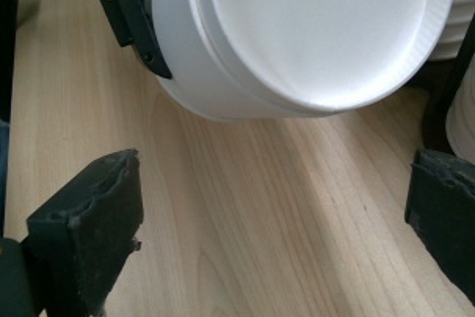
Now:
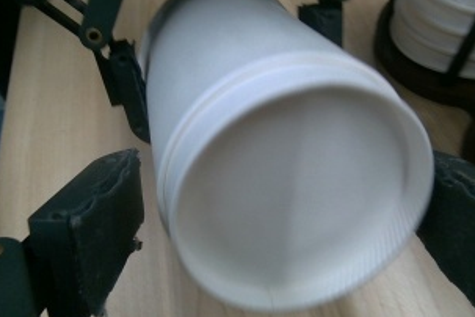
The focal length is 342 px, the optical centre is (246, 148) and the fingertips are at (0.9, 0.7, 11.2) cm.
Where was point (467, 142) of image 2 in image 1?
[426, 117]
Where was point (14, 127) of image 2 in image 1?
[20, 139]
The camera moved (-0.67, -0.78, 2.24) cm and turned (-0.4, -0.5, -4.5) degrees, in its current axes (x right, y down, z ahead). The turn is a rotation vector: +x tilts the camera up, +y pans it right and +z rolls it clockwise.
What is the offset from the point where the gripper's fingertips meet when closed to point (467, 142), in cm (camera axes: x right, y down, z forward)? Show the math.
In image 1: (426, 117)
Lens distortion: small
With the camera's turn undone = (426, 117) rotated by (0.4, 0.5, 4.5) degrees = (432, 129)
Shift in x = 432 - 467 = -35 px
Pixels from centre = 432 - 246 = 186 px
Depth = (focal length * move right - pixels from centre * move ahead) / shift = (342 * (-0.67) - 186 * 2.24) / (-35) = (-229.14 - 416.64) / (-35) = -645.78 / (-35) = 18.5 cm
Right of the camera: about 12.1 cm
Down from the camera: about -0.4 cm
From the fingertips = (right, down, depth) - fingertips = (12.1, -0.4, 18.5) - (0.9, 0.7, 11.2) = (11.2, -1.1, 7.3) cm
Between the fingers? no
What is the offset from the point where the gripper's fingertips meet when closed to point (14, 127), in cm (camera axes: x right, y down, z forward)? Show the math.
In image 1: (20, 139)
Lens distortion: small, but the parallax is too slight for a reliable depth
Depth: about 24.5 cm
Right of the camera: about -16.8 cm
Down from the camera: about -1.5 cm
From the fingertips = (right, down, depth) - fingertips = (-16.8, -1.5, 24.5) - (0.9, 0.7, 11.2) = (-17.7, -2.2, 13.3) cm
Between the fingers? no
